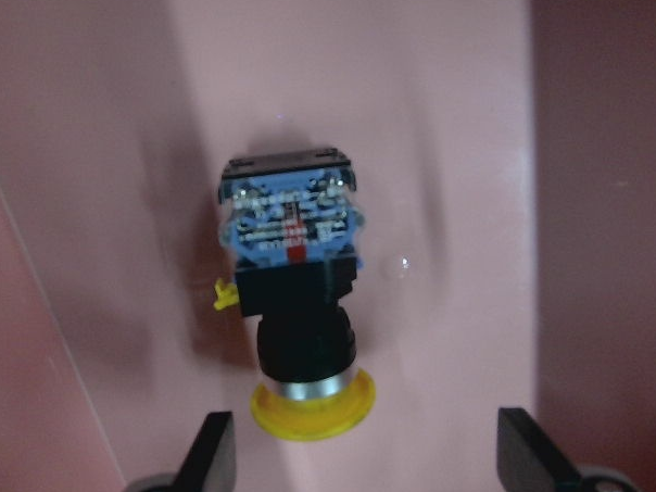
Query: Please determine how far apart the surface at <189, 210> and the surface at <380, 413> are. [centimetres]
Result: 10.1 cm.
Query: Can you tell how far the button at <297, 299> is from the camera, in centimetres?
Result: 13.3 cm.
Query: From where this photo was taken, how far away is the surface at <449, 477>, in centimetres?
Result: 20.2 cm.
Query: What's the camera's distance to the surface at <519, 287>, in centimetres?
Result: 17.5 cm.
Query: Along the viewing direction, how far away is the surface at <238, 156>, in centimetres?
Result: 14.6 cm.
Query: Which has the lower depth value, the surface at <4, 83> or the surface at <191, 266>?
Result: The surface at <4, 83>.
